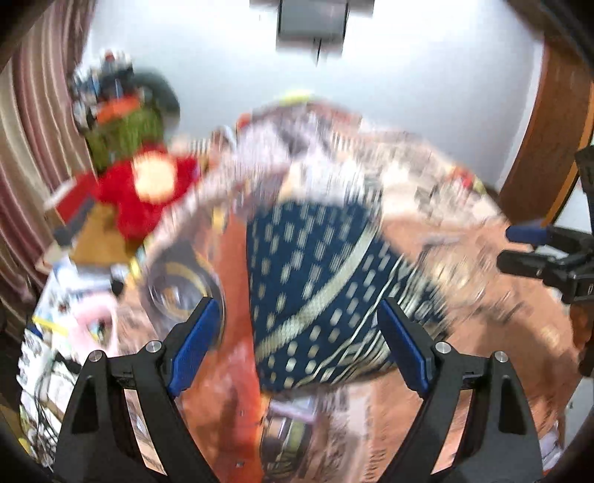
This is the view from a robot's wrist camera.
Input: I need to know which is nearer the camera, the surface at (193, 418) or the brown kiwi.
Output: no brown kiwi visible
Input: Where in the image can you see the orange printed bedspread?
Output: (482, 334)
